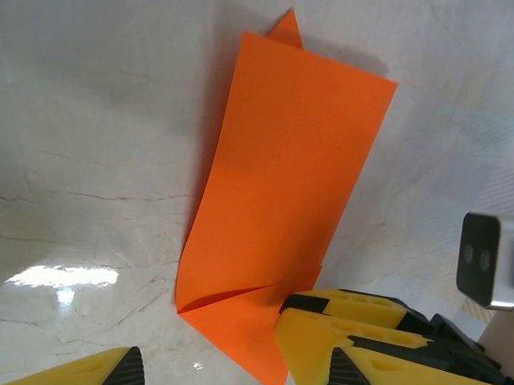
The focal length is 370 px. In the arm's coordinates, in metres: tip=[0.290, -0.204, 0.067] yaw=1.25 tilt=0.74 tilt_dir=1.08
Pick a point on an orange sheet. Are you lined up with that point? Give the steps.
Orange sheet: at (305, 113)
Where the gripper would land if lowered vertically: (135, 272)
Error right in the picture ≈ 0.075 m
Error up in the picture ≈ 0.040 m
Picture right, in the arm's axes = (cos(yaw), sin(yaw)) = (cos(1.25), sin(1.25)) = (0.315, 0.949)
Picture up, in the arm's axes = (-sin(yaw), cos(yaw)) = (-0.949, 0.315)
Move = error right × picture right + error up × picture up = 0.075 × (0.315, 0.949) + 0.040 × (-0.949, 0.315) = (-0.014, 0.084) m
Goal = tip + move = (0.290, -0.204) + (-0.014, 0.084) = (0.276, -0.120) m
Length of the move = √((-0.014)² + 0.084²) = 0.085 m
Lined up (within 0.02 m)? 0.085 ≥ 0.02, so no
